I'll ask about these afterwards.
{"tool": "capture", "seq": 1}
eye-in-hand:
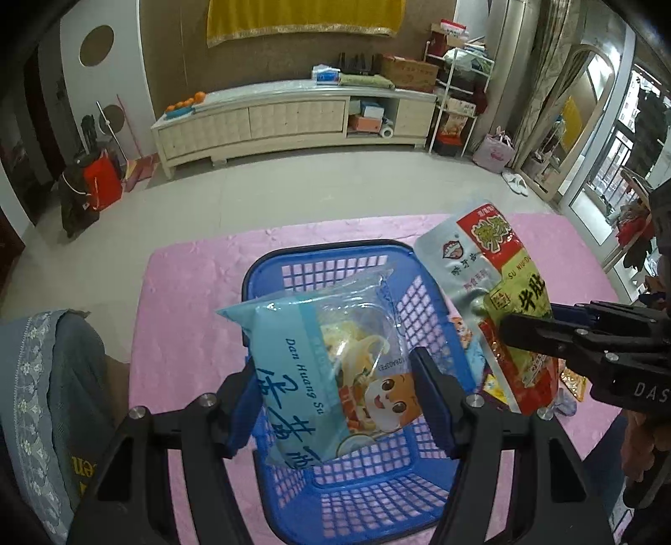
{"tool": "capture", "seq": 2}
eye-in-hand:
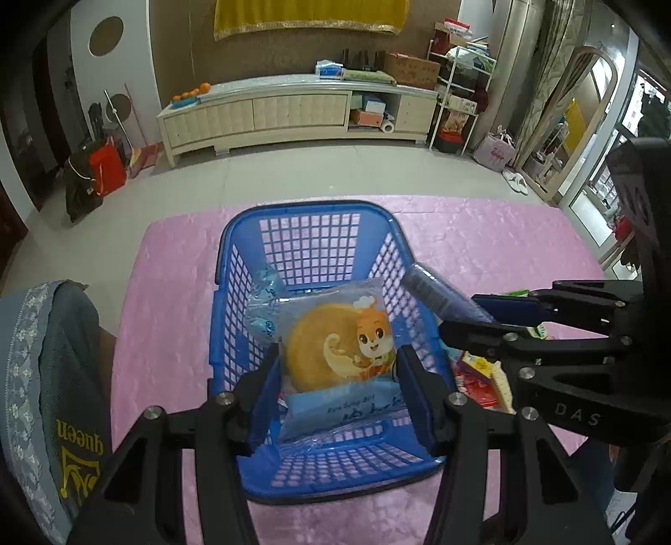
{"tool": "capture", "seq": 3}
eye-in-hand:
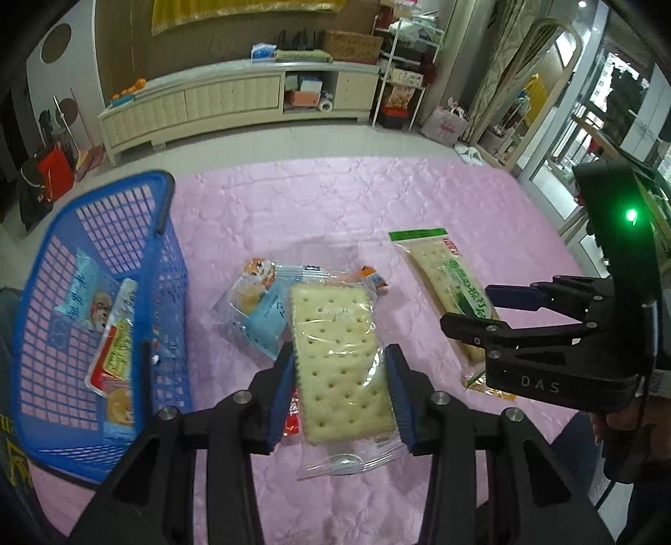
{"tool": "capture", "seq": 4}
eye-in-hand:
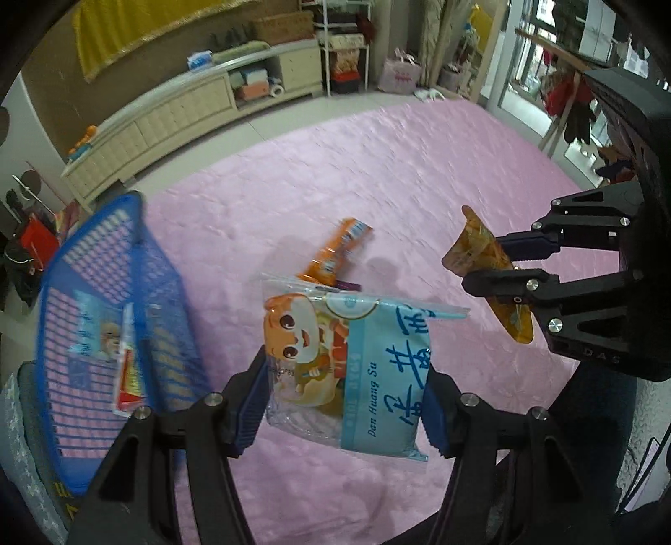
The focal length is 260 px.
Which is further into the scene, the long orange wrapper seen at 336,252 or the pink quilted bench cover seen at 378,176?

The pink quilted bench cover is the more distant one.

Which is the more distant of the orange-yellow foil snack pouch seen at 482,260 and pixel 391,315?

The orange-yellow foil snack pouch seen at 482,260 is further.

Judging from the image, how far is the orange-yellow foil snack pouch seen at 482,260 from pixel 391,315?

roughly 3.1 inches

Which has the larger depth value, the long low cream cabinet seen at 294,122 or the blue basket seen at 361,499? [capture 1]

The long low cream cabinet, I'd say.

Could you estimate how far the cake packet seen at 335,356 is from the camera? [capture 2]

The depth is 4.1 inches.

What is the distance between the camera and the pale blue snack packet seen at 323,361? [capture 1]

Roughly 3.6 inches.

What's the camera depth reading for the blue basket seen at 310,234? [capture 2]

The depth is 11.1 inches.

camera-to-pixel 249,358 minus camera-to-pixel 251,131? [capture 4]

Estimated -36.0 inches.

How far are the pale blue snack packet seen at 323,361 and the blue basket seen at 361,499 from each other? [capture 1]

roughly 7.9 inches

